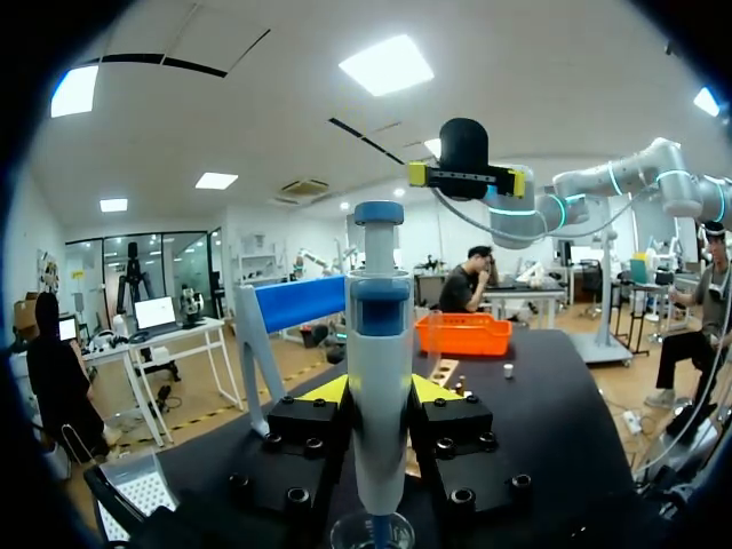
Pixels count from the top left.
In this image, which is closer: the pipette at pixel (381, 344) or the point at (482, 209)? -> The pipette at pixel (381, 344).
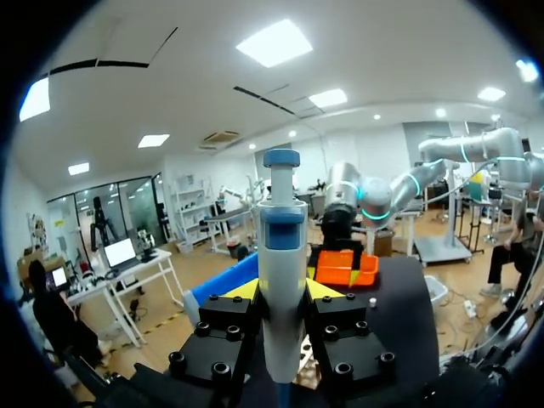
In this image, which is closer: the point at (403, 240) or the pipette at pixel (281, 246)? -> The pipette at pixel (281, 246).
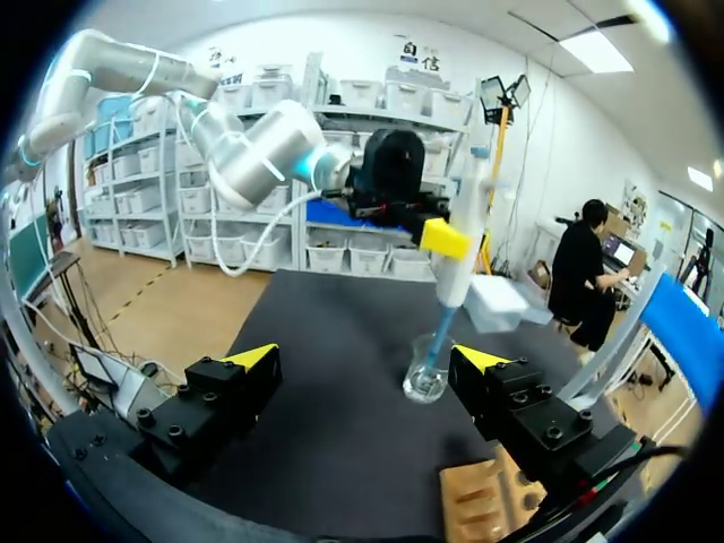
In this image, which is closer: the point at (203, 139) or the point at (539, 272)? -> The point at (203, 139).
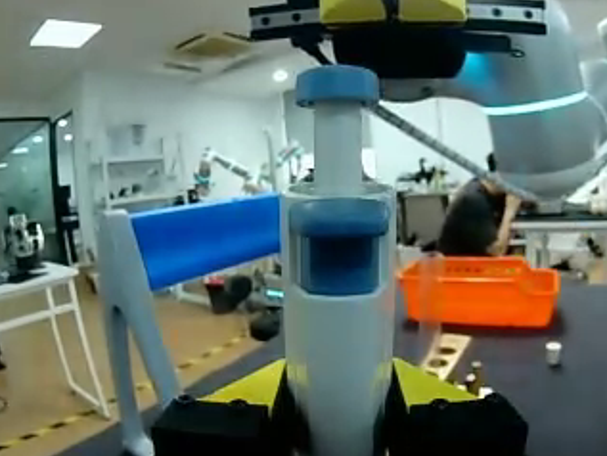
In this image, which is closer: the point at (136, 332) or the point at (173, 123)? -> The point at (136, 332).
